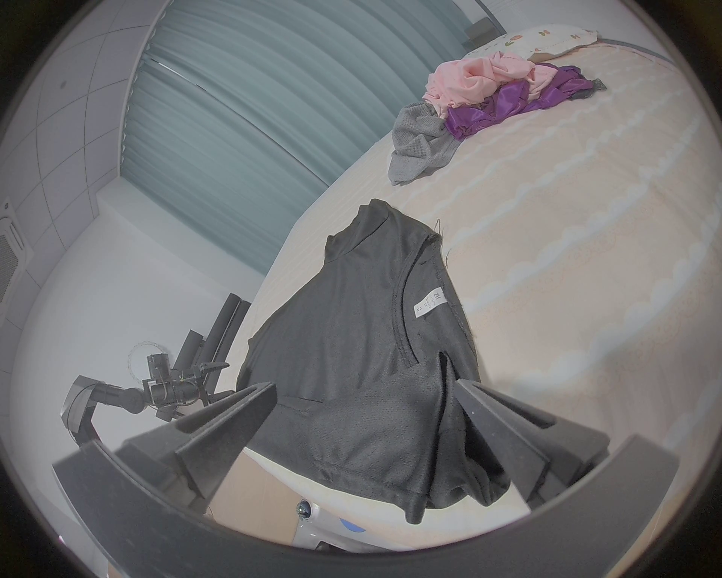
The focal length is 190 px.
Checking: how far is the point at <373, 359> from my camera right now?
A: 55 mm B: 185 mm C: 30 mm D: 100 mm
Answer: B
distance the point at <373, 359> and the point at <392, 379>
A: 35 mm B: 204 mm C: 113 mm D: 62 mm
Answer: A
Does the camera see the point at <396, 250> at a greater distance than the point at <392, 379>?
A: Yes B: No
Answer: A
